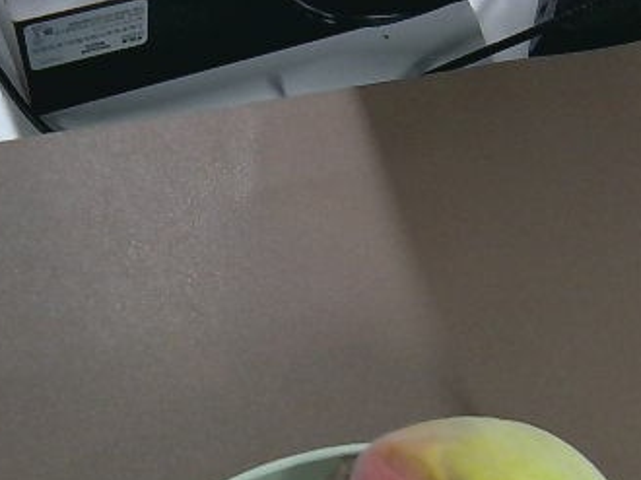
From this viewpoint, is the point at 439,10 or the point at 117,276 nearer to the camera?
the point at 117,276

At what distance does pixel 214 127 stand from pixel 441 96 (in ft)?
0.274

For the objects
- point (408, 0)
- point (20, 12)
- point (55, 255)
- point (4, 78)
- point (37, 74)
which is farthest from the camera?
point (408, 0)

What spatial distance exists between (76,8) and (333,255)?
14.7 cm

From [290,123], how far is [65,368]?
4.43 inches

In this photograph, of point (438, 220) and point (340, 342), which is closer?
point (340, 342)

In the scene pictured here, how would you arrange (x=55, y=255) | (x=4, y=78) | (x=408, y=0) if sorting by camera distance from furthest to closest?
(x=408, y=0) > (x=4, y=78) > (x=55, y=255)

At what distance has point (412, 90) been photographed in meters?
0.326

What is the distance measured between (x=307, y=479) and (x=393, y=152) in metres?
0.124

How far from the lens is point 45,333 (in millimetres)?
269

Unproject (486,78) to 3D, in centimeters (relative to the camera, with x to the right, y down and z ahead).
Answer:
(6.1, -5.9, 33.4)

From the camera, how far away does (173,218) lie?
291 millimetres

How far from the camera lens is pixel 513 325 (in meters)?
0.298

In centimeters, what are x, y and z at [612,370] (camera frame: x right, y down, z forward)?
(9.8, 4.4, 29.8)

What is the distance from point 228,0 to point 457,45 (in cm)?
13.4

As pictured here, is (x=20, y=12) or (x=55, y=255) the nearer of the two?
(x=55, y=255)

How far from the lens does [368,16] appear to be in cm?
43.5

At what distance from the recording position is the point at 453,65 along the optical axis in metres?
0.430

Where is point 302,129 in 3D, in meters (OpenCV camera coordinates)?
(-0.006, -0.038, 0.312)

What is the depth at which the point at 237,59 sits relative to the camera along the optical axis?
0.428 m

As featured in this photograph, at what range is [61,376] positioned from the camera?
264 mm

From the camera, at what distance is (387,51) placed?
454 millimetres

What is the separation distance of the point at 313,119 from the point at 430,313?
79 millimetres
